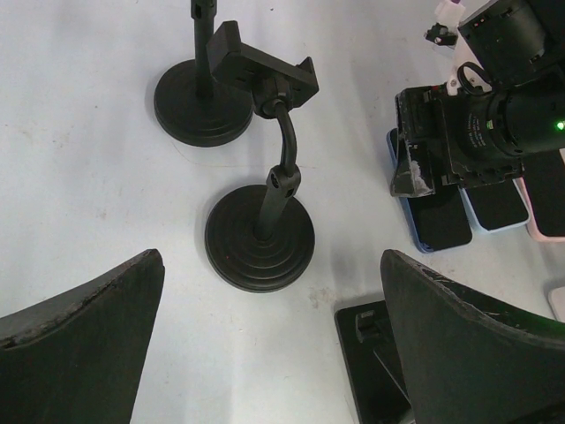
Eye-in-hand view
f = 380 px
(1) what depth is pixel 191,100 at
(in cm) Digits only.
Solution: 42.0
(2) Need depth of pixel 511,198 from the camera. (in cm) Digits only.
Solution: 45.4
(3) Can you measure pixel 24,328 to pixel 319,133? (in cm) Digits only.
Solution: 40.9
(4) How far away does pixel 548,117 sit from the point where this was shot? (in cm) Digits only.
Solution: 25.9
